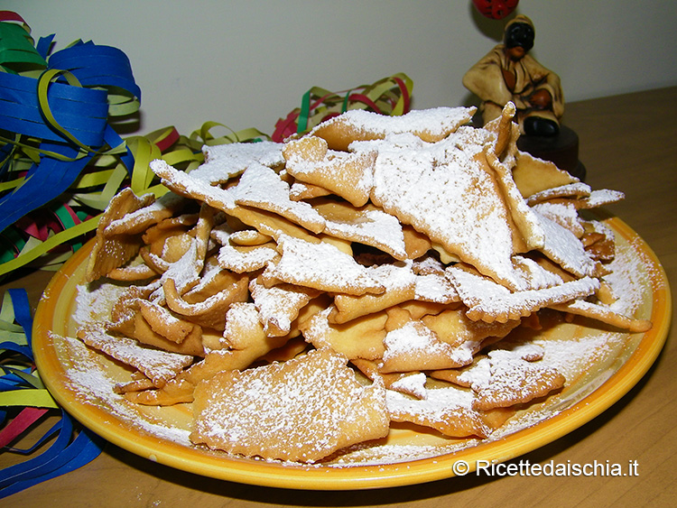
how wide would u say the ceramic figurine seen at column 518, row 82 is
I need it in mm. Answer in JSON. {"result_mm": 70}
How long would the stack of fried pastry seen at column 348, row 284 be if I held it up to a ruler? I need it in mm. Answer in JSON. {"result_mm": 250}
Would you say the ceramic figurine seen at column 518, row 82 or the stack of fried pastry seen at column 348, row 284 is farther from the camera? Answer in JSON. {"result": "ceramic figurine"}
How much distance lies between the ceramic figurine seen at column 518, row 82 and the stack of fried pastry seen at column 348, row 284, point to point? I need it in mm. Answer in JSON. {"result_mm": 269}
